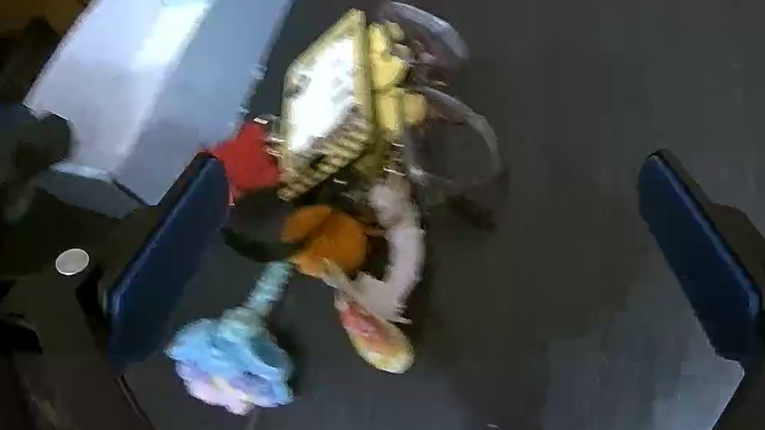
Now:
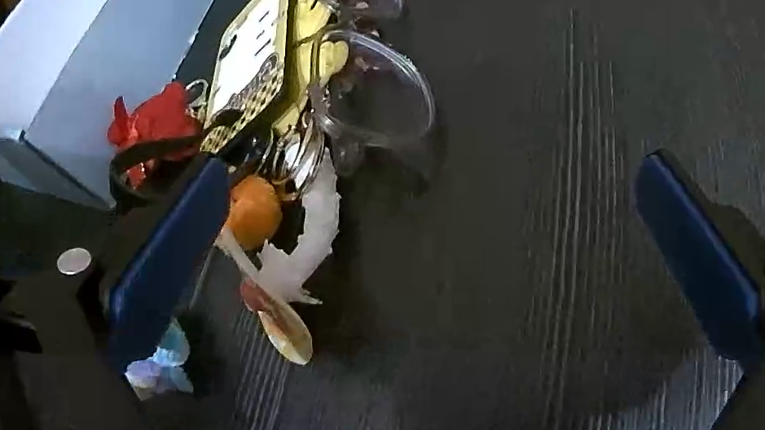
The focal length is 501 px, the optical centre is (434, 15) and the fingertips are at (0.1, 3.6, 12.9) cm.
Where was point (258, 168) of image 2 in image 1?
[341, 205]
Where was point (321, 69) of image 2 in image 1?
[401, 120]
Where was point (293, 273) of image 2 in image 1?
[387, 298]
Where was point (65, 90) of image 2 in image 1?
[151, 132]
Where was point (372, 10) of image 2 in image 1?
[439, 61]
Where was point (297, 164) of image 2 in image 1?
[382, 203]
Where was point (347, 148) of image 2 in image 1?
[433, 194]
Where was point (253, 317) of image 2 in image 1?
[347, 335]
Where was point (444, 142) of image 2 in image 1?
[506, 185]
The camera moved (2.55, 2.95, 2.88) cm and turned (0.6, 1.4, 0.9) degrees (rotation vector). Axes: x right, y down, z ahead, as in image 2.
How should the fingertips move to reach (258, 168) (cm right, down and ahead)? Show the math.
In image 1: (341, 205)
Lens distortion: too large to triangulate
Depth by eye ≈ 18.1 cm
Right of the camera ≈ -6.9 cm
Down from the camera ≈ 6.0 cm
From the fingertips = (right, down, depth) - fingertips = (-6.9, 6.0, 18.1) - (0.1, 3.6, 12.9) = (-7.0, 2.4, 5.2) cm
Between the fingers? no
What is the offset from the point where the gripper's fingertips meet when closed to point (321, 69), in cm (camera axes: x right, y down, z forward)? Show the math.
In image 1: (401, 120)
Lens distortion: small
With the camera's turn undone = (401, 120) rotated by (-0.6, -1.4, -0.9) degrees = (390, 126)
Disparity in x = 390 - 321 = 69 px
Pixels from centre = 390 - 434 = -44 px
Depth = (focal length · move right - pixels from centre · move ahead) / disparity = (501 · 2.55 - (-44) · 2.88) / 69 = (1277.55 - (-126.72)) / 69 = 1404.27 / 69 = 20.4 cm
Right of the camera = (x - centre x) · depth / focal length = (321 - 434) · 20.4 / 501 = -4.6 cm
Down from the camera = (y - centre y) · depth / focal length = (69 - 15) · 20.4 / 501 = 2.2 cm
From the fingertips = (right, down, depth) - fingertips = (-4.6, 2.2, 20.4) - (0.1, 3.6, 12.9) = (-4.7, -1.4, 7.5) cm
Between the fingers? no
